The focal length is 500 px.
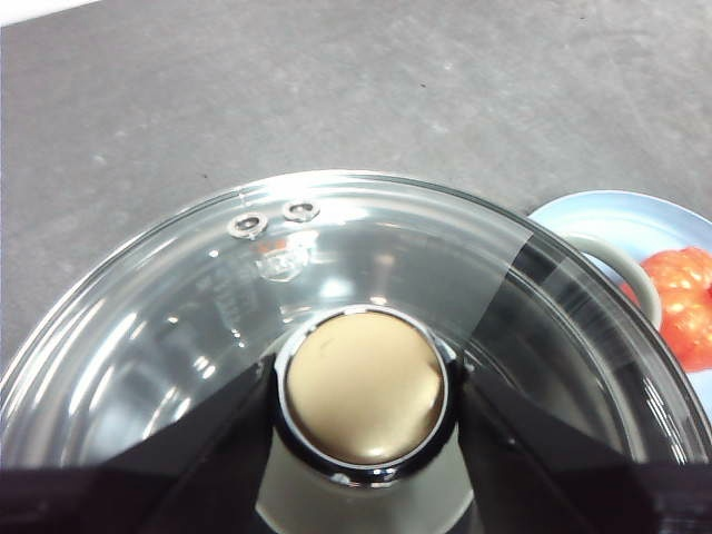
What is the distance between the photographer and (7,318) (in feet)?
1.115

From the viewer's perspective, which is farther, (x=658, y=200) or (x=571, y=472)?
(x=658, y=200)

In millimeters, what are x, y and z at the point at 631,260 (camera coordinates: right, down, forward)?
(132, -3, 250)

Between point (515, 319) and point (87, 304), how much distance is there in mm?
166

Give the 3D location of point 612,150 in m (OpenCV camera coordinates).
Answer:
(0.225, -0.106, 0.461)

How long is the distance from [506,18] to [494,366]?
1.635 ft

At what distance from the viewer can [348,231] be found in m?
0.216

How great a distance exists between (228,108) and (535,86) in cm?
30.0

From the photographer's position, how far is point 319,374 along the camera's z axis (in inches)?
4.49

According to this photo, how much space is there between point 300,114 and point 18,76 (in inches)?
10.52

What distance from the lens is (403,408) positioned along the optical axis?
0.110 m

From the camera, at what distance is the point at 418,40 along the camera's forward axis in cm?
53.7

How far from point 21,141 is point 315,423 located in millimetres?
445

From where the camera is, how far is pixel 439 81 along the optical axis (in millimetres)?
502

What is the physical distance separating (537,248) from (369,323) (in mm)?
105

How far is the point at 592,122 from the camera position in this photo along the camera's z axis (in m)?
0.480

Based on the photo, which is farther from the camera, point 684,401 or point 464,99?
point 464,99

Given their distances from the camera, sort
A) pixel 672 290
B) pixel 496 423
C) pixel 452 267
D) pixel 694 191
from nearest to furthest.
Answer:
pixel 496 423, pixel 452 267, pixel 672 290, pixel 694 191

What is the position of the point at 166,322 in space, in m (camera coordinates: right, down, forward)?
(-0.081, 0.022, 0.208)

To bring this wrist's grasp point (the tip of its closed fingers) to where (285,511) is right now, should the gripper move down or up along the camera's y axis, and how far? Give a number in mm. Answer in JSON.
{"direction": "down", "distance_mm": 32}

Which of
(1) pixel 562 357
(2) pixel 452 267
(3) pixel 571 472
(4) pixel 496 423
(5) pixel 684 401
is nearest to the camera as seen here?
(3) pixel 571 472

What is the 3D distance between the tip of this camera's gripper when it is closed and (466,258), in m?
0.090

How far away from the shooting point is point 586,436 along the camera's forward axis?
87 millimetres

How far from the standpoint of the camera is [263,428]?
11.0 cm

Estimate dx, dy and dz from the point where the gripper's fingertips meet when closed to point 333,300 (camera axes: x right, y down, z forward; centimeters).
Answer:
(-1.3, -1.2, 8.7)

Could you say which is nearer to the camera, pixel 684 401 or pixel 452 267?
pixel 684 401

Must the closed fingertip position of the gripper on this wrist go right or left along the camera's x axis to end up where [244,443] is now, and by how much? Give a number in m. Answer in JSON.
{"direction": "left", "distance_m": 0.023}
